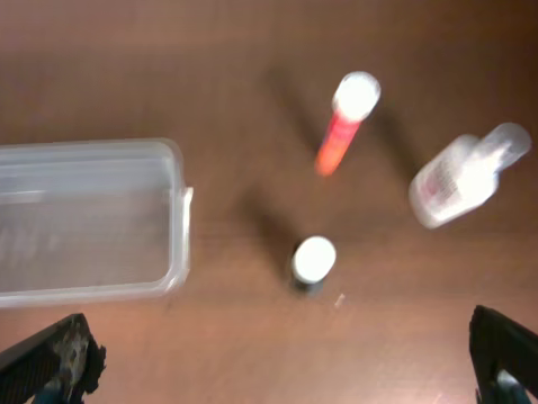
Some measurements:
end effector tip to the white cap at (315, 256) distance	20.8 cm
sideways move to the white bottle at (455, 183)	17.2 cm to the right
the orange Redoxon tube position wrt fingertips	7.7 cm to the right, then 2.7 cm up, then 25.2 cm forward
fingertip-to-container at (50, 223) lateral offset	24.4 cm to the left
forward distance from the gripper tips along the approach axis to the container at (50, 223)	28.5 cm
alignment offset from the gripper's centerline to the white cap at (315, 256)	3.9 cm to the right, then 9.4 cm down
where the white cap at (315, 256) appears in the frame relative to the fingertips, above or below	above
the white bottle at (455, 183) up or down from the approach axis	down
